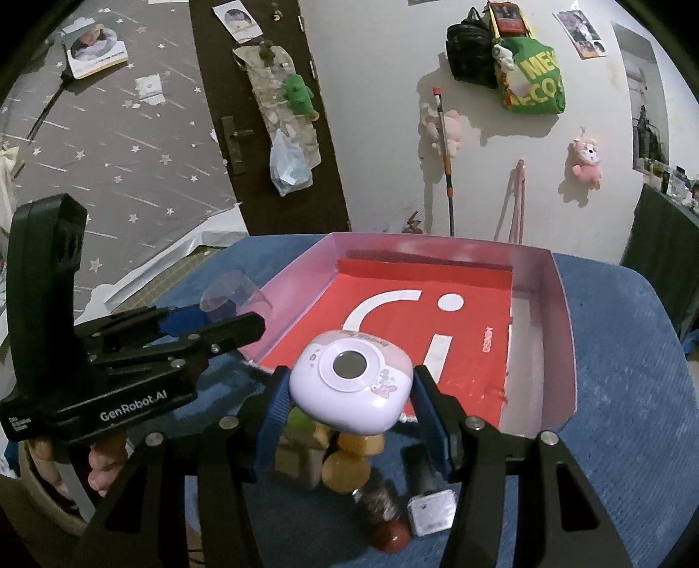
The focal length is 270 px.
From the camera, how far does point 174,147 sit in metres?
0.610

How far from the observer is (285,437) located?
7.31 inches

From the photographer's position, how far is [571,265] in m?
0.325

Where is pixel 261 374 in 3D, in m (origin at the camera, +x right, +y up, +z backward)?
(-0.102, -0.081, -0.290)

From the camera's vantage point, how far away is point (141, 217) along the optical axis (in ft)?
1.918

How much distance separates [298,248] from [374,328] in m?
0.308

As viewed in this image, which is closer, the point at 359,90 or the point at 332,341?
the point at 332,341

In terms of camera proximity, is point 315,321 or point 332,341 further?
point 315,321

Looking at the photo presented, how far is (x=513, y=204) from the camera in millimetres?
1152

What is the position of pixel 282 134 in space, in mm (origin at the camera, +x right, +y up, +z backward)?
(-306, 758, -1004)

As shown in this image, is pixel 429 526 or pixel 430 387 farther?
pixel 429 526

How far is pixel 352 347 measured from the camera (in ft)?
0.376

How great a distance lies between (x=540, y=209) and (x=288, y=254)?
1.310 meters

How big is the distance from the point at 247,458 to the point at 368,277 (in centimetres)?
34.8

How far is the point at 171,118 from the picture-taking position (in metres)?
0.558

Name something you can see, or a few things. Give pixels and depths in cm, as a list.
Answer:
- dark bottle (384, 511): 13.9 cm

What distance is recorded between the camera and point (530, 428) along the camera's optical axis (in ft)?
0.553

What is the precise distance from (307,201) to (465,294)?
3.905ft
